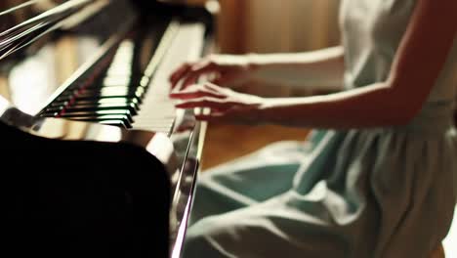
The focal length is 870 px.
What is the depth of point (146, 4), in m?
2.533
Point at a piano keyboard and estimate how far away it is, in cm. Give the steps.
Pixel: (133, 80)
Opposite edges: (41, 115), (203, 35)
Span in pixels = √((203 − 41)² + (115 − 35)²) = 181 px
Real span ≈ 38.0 cm
Depth = focal length × real span ÷ span in pixels = 870 × 38.0 ÷ 181 = 182.7 cm
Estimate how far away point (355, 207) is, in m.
1.713
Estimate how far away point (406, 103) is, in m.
1.664
